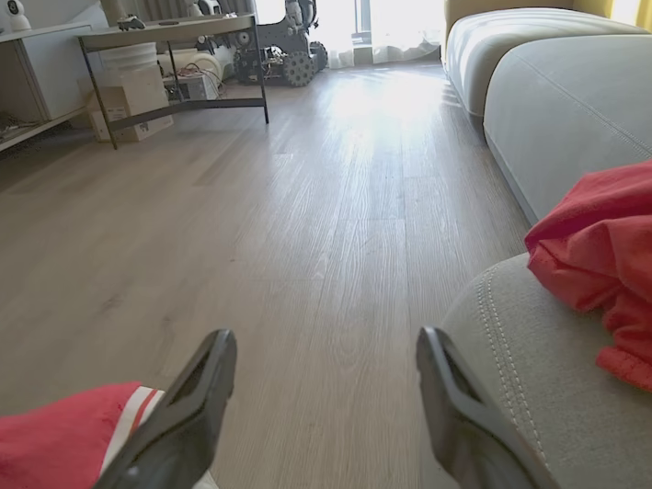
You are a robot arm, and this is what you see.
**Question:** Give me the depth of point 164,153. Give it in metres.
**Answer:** 2.014 metres

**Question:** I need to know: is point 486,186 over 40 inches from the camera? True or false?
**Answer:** true

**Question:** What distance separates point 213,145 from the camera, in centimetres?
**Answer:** 204.5 centimetres

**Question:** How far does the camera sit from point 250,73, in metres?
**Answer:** 3.301 metres

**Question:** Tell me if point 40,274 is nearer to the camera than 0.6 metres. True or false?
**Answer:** false

